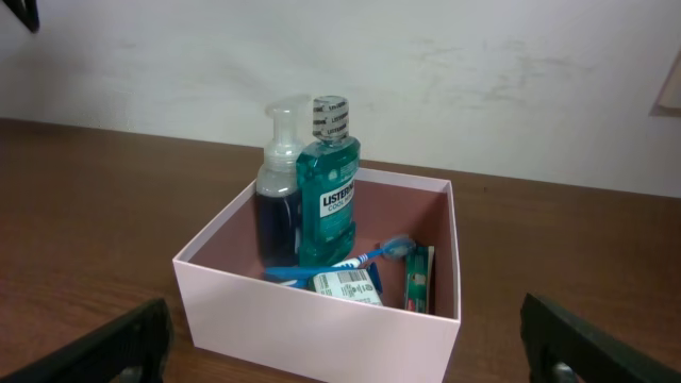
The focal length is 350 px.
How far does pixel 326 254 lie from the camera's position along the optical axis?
1.144 ft

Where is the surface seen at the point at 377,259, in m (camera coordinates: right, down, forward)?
(0.045, 0.078, 0.391)

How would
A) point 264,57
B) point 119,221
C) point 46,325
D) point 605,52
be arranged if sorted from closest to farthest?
point 46,325 → point 119,221 → point 605,52 → point 264,57

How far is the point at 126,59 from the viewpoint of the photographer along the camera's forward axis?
2.115ft

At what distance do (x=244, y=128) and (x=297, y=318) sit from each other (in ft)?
1.646

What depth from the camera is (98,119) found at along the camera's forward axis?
725mm

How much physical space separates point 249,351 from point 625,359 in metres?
0.254

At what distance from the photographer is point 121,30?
2.037 feet

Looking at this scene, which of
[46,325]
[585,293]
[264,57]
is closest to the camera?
[46,325]

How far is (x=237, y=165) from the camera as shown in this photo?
0.600 meters

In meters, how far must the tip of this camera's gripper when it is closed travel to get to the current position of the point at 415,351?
0.148

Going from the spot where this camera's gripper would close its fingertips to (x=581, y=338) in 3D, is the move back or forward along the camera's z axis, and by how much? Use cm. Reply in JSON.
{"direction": "back", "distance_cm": 2.7}

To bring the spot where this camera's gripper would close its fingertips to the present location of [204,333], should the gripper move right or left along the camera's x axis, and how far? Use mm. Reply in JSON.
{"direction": "left", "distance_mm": 104}

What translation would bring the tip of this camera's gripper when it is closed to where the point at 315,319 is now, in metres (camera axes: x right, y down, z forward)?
(-0.014, 0.050, 0.130)

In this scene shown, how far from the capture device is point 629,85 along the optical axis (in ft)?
1.624

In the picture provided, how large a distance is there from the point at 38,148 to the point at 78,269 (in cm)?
42.2

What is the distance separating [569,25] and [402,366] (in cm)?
51.1

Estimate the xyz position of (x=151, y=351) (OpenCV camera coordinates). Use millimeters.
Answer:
(-48, 42, 88)

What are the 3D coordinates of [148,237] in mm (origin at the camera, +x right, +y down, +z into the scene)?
(-226, 57, 410)

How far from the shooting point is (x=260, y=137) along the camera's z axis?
0.665m

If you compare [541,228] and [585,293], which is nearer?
[585,293]

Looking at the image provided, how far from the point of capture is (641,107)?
505mm

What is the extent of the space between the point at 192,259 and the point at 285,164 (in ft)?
0.378

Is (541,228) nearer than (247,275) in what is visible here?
No

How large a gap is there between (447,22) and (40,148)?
74.1 centimetres

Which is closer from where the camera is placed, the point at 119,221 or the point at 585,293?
the point at 585,293

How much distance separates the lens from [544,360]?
0.079 meters
